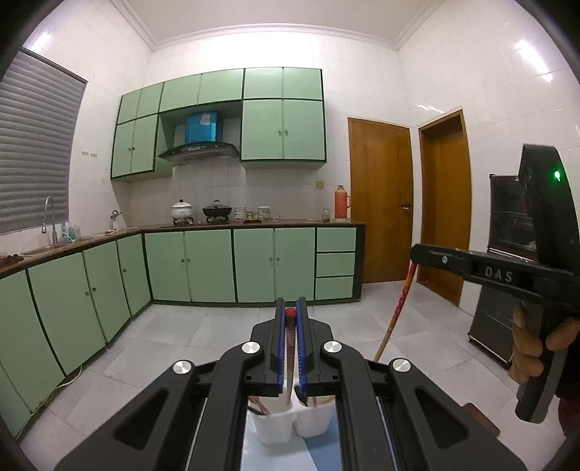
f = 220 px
Please identify which of the point at 392,105 and the point at 310,370 is nearest the camera. -> point at 310,370
The point at 381,72 nearer to the lens than the point at 469,189? -> No
Q: distance between the point at 469,189 and the point at 98,232 in m? -> 3.83
From where the camera stands, is the point at 414,101 or the point at 314,317 closer? -> point at 314,317
What distance separates the point at 98,232 from the camera in m? -> 1.66
